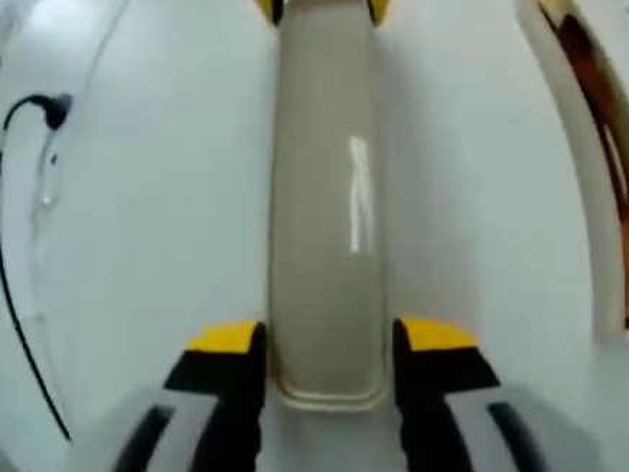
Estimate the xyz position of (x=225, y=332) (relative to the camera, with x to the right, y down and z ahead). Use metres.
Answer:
(-0.033, 0.036, 0.104)

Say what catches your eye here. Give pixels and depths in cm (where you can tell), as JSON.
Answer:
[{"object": "open case tray", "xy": [615, 280]}, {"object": "plug", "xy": [56, 111]}, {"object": "long beige case lid", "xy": [323, 179], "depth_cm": 12.9}, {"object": "white table", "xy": [150, 223], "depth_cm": 15.7}]

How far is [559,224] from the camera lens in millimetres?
116

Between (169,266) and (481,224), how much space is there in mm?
159

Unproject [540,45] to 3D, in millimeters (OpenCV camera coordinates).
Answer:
(144, -115, 122)

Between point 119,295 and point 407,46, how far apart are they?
230 millimetres

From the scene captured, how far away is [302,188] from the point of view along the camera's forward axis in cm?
13.0

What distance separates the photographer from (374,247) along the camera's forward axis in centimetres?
12.2

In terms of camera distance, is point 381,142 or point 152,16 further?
point 152,16

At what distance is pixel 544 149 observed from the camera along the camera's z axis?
0.401 feet

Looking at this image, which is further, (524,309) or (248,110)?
(248,110)

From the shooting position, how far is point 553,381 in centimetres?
10.5

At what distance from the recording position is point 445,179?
0.13 meters

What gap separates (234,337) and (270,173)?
0.08 meters

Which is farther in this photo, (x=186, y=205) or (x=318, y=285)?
(x=186, y=205)

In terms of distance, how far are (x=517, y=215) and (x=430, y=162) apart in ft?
0.17

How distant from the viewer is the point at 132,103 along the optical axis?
7.01 inches

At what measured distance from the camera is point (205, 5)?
7.25 inches
